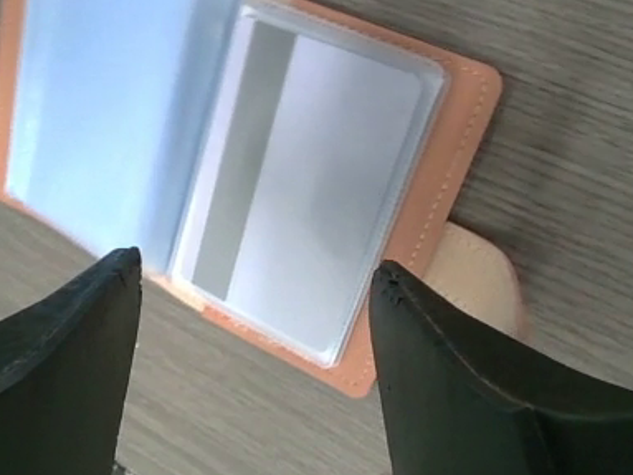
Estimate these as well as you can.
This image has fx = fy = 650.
| the spot at pixel <468, 254> range from camera (meters) | 0.175 |
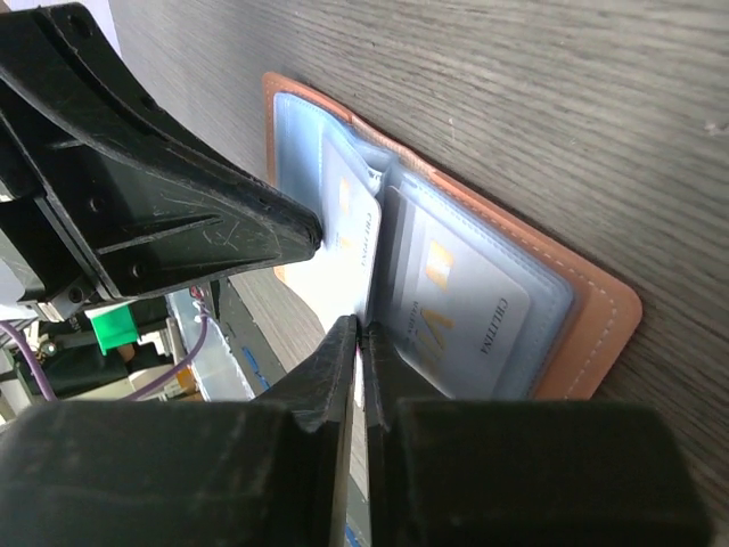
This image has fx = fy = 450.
| the spot at pixel <34, 207> range from camera (meters) | 0.158 |
